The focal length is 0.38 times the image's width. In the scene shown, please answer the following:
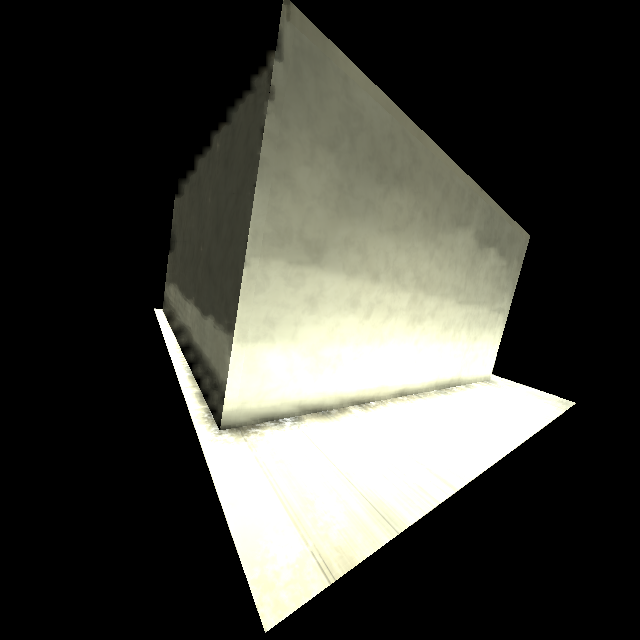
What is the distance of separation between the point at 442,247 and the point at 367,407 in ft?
6.806

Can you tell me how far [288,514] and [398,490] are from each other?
724 mm

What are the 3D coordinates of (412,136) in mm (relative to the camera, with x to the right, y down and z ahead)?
(863, -1711, 2332)

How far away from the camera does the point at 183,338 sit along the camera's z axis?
10.755 feet

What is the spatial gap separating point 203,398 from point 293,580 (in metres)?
1.582

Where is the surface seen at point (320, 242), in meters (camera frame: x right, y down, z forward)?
(0.004, -0.616, 1.988)

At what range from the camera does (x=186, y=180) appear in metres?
4.148

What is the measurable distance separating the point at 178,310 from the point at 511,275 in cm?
564.2

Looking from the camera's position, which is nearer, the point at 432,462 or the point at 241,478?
the point at 241,478

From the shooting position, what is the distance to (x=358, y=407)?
8.621 feet

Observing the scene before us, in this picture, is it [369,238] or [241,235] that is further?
[369,238]

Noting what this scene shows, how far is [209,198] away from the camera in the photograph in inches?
104.91

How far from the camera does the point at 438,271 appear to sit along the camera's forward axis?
3063mm

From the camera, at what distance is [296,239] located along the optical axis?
186.0 centimetres

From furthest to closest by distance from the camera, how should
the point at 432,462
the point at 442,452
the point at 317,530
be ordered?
the point at 442,452
the point at 432,462
the point at 317,530

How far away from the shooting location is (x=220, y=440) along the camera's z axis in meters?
1.718

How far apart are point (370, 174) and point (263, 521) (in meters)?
2.504

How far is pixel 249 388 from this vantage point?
6.204 feet

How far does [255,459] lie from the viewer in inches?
63.05

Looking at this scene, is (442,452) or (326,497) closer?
(326,497)

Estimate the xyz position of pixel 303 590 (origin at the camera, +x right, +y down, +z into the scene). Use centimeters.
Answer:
(-6.3, 104.0, 96.1)

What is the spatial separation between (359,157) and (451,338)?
2.755 meters

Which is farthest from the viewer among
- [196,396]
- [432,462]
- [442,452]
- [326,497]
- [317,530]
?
[196,396]
